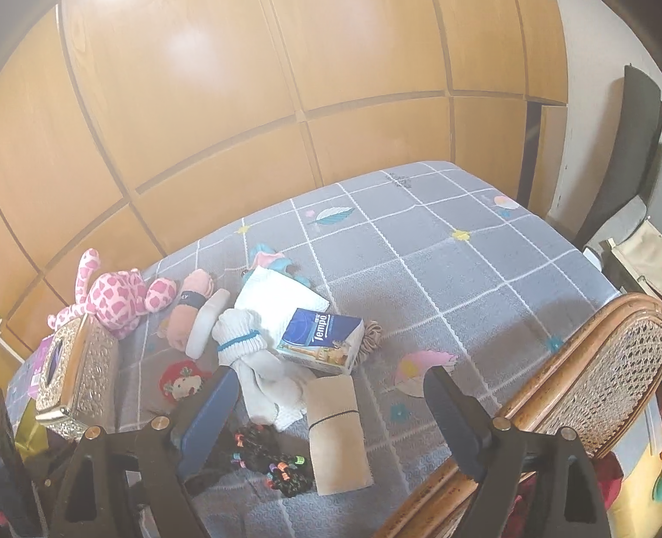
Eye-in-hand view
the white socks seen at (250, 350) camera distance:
22.9cm
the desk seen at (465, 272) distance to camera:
30.7cm
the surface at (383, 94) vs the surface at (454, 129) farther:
The surface at (454, 129)
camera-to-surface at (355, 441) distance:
16.7cm
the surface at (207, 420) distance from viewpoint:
7.3cm
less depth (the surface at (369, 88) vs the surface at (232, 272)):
The surface at (232, 272)
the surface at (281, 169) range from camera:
52.5cm
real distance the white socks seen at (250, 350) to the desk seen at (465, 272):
26.8cm
